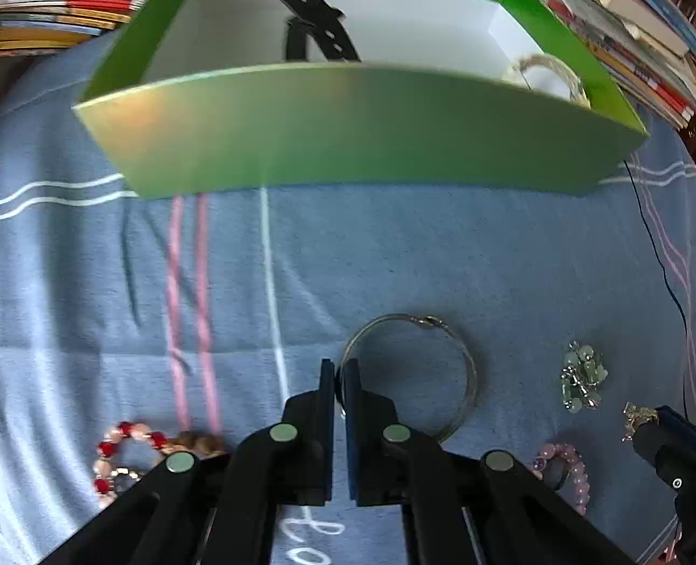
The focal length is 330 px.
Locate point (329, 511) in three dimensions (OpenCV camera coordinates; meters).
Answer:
(-0.007, 0.095, 0.113)

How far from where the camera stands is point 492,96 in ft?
0.339

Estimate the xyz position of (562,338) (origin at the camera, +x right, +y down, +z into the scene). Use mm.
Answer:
(114, 30, 148)

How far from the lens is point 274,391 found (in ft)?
0.418

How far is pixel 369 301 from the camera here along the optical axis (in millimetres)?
144

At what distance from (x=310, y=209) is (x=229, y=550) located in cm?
14.0

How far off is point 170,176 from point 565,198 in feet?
0.747

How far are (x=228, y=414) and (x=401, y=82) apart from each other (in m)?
0.142

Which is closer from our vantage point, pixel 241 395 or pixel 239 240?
pixel 241 395

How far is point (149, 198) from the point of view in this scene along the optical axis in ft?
0.476

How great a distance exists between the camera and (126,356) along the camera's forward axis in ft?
0.402

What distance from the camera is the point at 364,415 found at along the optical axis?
89 millimetres

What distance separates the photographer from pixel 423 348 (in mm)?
140

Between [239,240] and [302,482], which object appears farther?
[239,240]

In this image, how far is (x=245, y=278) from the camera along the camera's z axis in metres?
0.141

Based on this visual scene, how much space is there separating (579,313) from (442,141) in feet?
0.399

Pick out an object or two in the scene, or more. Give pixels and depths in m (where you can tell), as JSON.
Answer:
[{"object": "round silver metal bangle", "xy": [455, 344]}, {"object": "table", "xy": [445, 244], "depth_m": 0.156}]

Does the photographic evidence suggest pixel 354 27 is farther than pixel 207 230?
Yes
